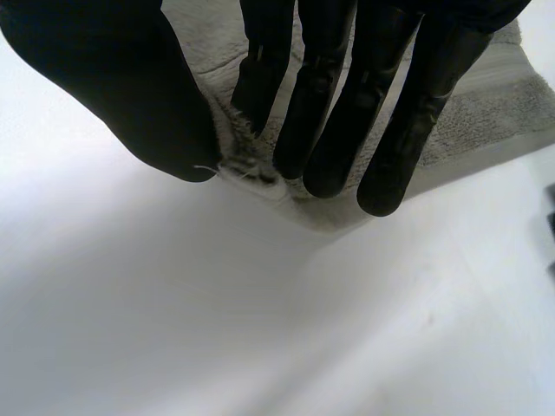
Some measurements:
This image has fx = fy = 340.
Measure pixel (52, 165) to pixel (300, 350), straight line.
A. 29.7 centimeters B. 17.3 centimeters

B

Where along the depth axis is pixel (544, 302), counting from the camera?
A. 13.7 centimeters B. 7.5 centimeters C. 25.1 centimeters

C

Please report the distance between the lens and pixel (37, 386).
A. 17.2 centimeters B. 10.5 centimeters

A

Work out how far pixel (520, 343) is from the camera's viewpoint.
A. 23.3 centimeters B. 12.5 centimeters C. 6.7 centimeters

A

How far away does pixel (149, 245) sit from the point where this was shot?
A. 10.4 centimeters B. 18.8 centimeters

B

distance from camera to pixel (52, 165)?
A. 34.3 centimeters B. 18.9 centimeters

B

